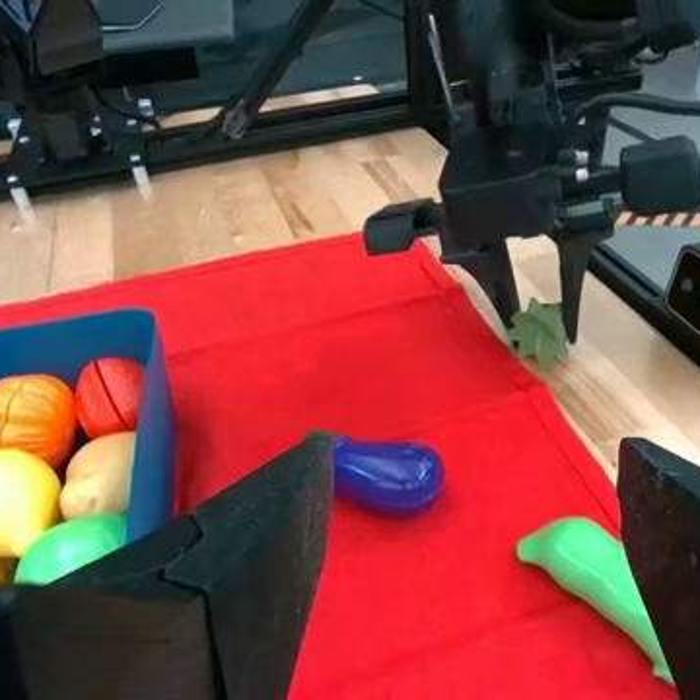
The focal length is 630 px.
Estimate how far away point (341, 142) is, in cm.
67.2
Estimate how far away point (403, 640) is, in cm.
24.6
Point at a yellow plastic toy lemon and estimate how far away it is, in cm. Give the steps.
Pixel: (0, 494)
Endpoints: (0, 450), (0, 557)
Size in the image = 557 - 450 = 107 px
True size ≈ 4.6 cm
Depth = focal length · true size / size in the image = 630 · 4.6 / 107 = 27.1 cm
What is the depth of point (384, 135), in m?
0.690
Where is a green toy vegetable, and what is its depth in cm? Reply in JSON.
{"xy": [572, 547], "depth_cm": 25.2}
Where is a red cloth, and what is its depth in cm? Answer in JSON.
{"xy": [329, 339], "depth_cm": 40.3}
